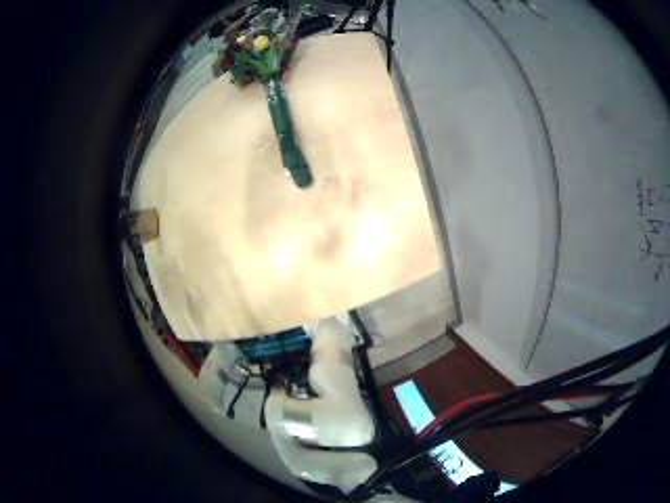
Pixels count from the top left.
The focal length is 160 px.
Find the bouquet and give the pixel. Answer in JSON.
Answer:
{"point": [283, 105]}
